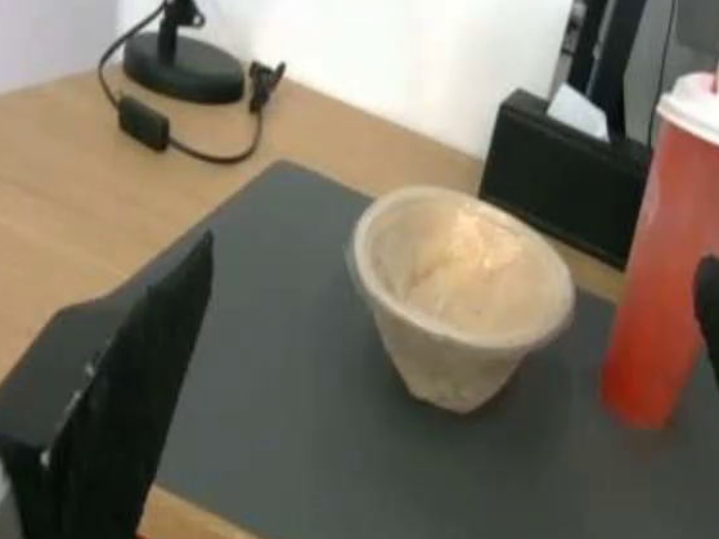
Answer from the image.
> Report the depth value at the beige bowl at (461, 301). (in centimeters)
~47.9 centimeters
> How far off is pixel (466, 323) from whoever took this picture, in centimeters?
~46.4 centimeters
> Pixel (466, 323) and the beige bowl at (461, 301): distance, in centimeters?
~1.9 centimeters
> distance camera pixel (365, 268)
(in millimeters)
~376 millimeters
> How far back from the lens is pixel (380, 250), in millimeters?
~436 millimeters
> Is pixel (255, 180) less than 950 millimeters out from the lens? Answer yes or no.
yes
